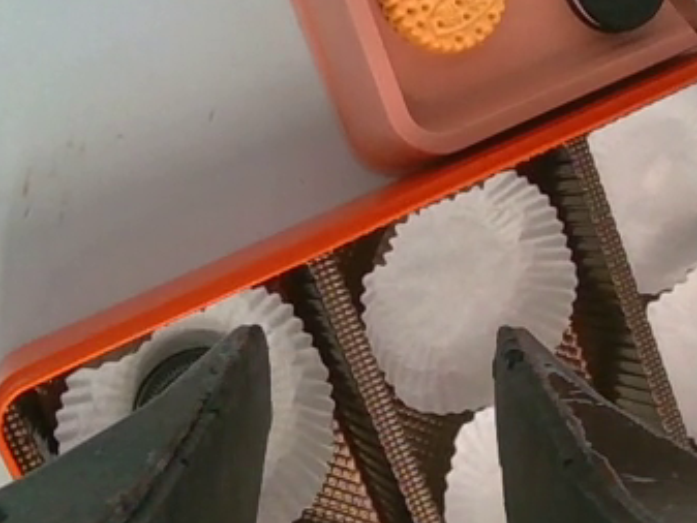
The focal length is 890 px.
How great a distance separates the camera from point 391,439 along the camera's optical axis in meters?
0.297

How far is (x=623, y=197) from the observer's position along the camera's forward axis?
37.2cm

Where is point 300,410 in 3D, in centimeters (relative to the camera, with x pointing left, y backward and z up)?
(1.6, -31.0, -5.1)

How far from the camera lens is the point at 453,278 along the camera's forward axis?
34.5 cm

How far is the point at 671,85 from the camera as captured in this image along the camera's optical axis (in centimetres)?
31.7

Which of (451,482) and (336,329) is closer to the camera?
(336,329)

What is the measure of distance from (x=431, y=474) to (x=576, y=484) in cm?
25.8

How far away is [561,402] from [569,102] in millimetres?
251

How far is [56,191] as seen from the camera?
0.301 m

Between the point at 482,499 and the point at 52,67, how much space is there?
22.2 centimetres

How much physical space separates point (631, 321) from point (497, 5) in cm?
12.7

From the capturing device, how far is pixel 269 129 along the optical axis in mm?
324

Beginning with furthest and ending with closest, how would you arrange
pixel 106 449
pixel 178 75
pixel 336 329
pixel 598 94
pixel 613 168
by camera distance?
pixel 613 168
pixel 598 94
pixel 178 75
pixel 336 329
pixel 106 449

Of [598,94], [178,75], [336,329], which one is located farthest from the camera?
[598,94]

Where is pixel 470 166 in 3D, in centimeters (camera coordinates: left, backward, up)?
(-4.1, -29.8, 3.2)

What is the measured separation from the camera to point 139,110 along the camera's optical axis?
30.9 cm

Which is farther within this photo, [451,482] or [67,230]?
[451,482]

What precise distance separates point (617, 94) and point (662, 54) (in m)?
0.028

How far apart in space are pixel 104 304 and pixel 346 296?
0.085 metres

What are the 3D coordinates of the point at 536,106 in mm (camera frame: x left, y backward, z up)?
(-69, -321, 57)

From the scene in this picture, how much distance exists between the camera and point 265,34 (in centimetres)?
32.2

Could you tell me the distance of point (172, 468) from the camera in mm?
88

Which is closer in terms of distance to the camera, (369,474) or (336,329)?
(336,329)
